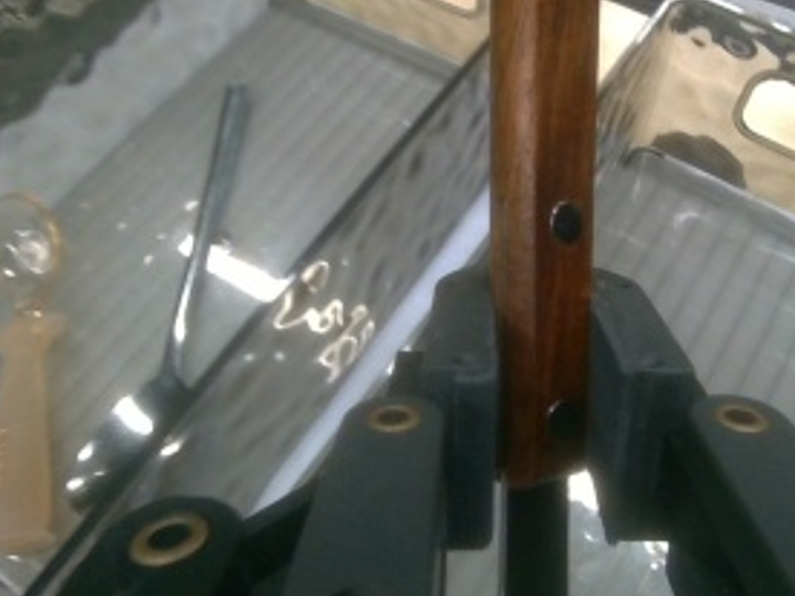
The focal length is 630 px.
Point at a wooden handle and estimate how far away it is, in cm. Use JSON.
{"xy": [18, 490], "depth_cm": 19.8}
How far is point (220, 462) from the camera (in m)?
0.166
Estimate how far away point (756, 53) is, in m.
0.202
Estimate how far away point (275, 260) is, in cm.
24.3
